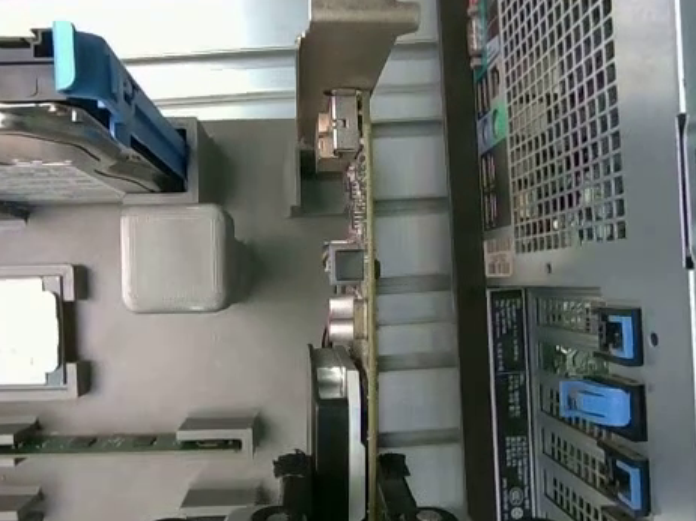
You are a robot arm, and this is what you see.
Input: So which is further, the memory stick or the spot at (338, 454)?
Output: the memory stick
